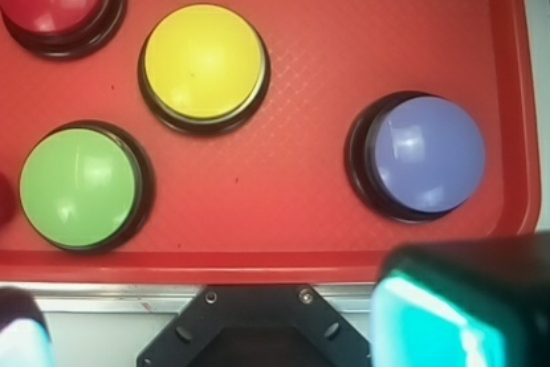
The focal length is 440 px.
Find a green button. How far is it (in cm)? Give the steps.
Position in the image: (78, 184)
Endpoints: (36, 228), (120, 145)
Span in the image = sqrt((120 - 36)^2 + (228 - 145)^2) = 118 px
True span ≈ 6.9 cm
Depth = focal length * true span / span in the image = 440 * 6.9 / 118 = 25.7 cm
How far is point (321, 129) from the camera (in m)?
0.294
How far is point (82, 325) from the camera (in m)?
0.281
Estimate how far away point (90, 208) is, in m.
0.252
